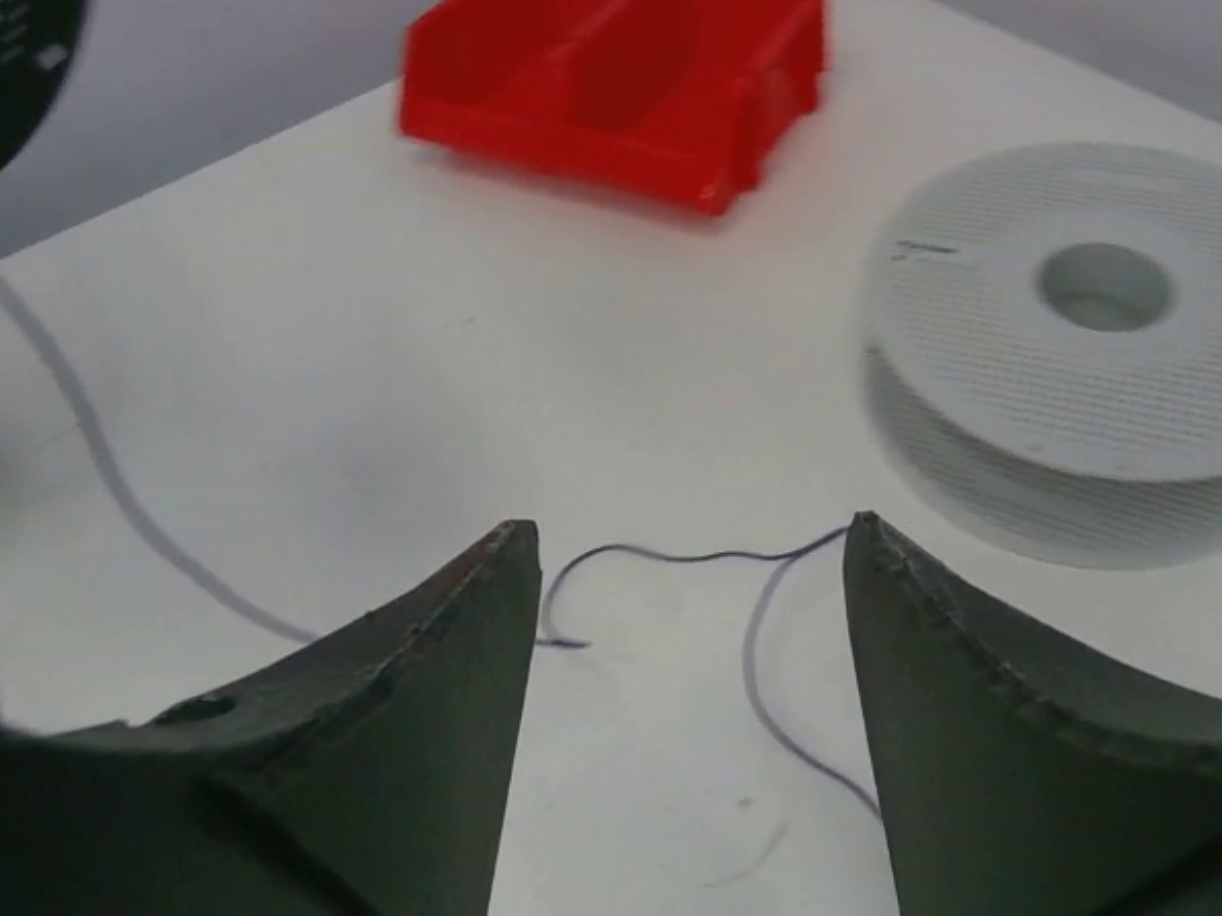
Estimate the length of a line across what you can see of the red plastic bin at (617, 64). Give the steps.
True size ≈ 26.7 cm
Opposite edges: (407, 36), (819, 101)
Size in the image = √((819 − 407)² + (101 − 36)²) = 417 px
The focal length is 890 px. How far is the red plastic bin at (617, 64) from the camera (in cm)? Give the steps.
Distance = focal length × true size / size in the image = 890 × 26.7 / 417 = 57.0 cm
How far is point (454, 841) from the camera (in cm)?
9.6
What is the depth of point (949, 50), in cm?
61.6
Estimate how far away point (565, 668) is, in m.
0.361
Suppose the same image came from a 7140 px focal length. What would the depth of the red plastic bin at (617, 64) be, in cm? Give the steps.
Distance = focal length × true size / size in the image = 7140 × 26.7 / 417 = 457.2 cm
